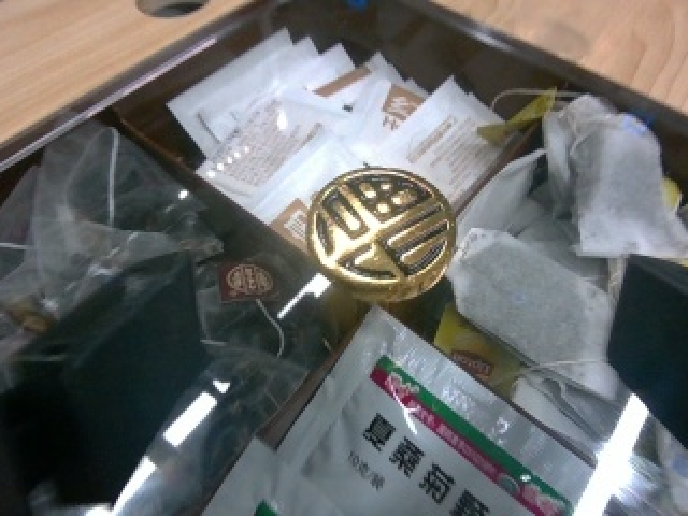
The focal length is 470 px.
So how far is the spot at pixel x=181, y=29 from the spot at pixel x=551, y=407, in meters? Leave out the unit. 0.300
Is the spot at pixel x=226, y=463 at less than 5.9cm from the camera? No.
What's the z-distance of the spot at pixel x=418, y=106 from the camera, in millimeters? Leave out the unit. 208
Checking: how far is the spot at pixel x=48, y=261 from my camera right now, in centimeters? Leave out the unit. 14.6
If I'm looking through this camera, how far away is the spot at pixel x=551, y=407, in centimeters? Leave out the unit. 12.9
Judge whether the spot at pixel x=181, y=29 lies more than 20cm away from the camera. Yes.
